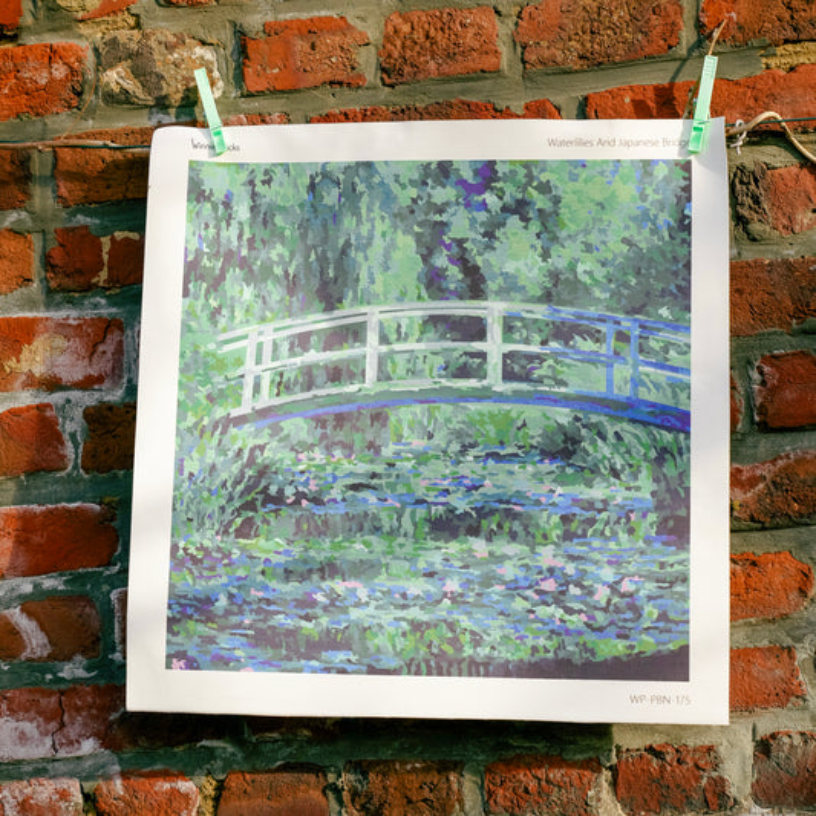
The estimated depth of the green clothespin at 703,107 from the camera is 1038 mm.
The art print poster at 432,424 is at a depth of 1034 mm.
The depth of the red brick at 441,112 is 1071 mm.
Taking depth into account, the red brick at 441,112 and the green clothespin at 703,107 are 211 mm apart.
